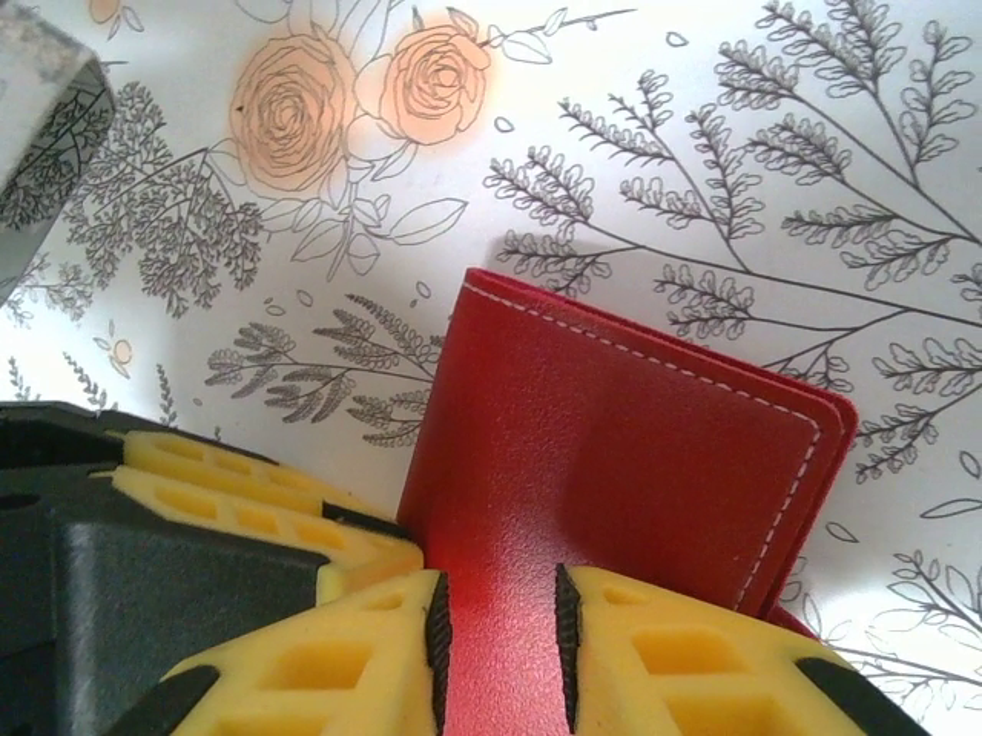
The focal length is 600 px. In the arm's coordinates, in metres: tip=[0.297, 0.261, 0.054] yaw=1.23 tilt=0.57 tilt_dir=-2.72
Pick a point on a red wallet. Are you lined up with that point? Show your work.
Red wallet: pixel (588, 437)
Going straight down, the gripper lands at: (548, 551)
Gap right in the picture ≈ 0.009 m
Gap up in the picture ≈ 0.022 m
Picture right, in the arm's axes = (cos(yaw), sin(yaw)) = (cos(1.23), sin(1.23)) = (0.334, 0.942)
Picture up, in the arm's axes = (-sin(yaw), cos(yaw)) = (-0.942, 0.334)
Move = gap right * picture right + gap up * picture up = 0.009 * (0.334, 0.942) + 0.022 * (-0.942, 0.334) = (-0.018, 0.016) m
Goal = tip + move = (0.297, 0.261) + (-0.018, 0.016) = (0.279, 0.277) m
Length of the move = sqrt((-0.018)^2 + 0.016^2) = 0.024 m
Lined up (within 0.02 m)? 0.024 >= 0.02, so no
